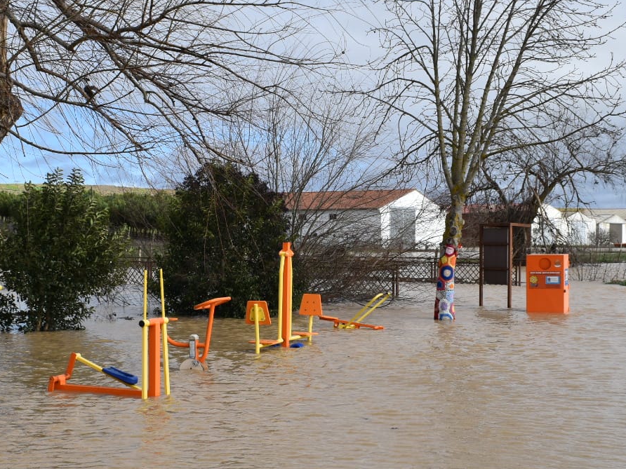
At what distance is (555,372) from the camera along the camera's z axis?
1170cm

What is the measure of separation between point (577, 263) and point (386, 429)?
3081 cm

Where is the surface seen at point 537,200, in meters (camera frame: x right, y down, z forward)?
(7.71, -1.15, 31.49)

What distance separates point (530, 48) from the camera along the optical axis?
2106cm

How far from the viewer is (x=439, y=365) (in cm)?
1238

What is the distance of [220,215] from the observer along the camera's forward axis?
17.4m

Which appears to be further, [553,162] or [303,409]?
[553,162]

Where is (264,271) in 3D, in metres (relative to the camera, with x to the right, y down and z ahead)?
(-1.05, 0.80, 19.63)

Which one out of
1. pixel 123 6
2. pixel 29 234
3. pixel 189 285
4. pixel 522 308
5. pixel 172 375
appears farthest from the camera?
pixel 522 308

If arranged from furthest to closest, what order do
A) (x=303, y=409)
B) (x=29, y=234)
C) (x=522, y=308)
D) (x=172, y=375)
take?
1. (x=522, y=308)
2. (x=29, y=234)
3. (x=172, y=375)
4. (x=303, y=409)

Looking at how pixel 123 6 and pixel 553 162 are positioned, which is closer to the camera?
pixel 123 6

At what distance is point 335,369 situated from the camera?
11981mm

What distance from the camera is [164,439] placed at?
7.69 metres

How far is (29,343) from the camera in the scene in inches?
584

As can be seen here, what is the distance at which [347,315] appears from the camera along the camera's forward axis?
2101cm

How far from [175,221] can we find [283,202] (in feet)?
7.74

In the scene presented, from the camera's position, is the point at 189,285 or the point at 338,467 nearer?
the point at 338,467

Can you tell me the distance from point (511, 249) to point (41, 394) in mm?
16085

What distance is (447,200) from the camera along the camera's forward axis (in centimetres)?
3049

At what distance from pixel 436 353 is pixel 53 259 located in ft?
23.1

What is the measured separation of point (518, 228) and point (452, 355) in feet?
69.8

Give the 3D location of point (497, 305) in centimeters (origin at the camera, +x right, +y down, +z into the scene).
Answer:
(482, 186, 2394)

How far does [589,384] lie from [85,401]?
18.9 feet
